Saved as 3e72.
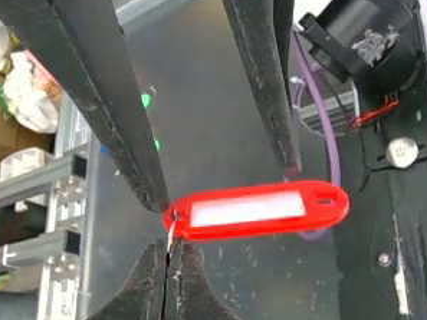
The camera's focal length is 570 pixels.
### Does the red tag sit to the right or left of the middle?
right

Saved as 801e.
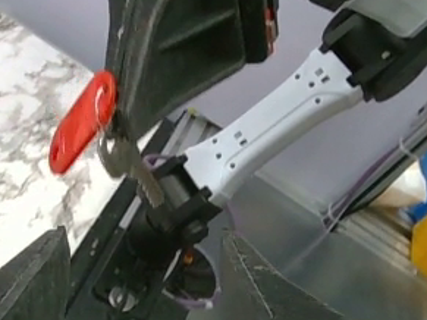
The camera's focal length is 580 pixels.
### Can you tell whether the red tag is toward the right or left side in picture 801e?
left

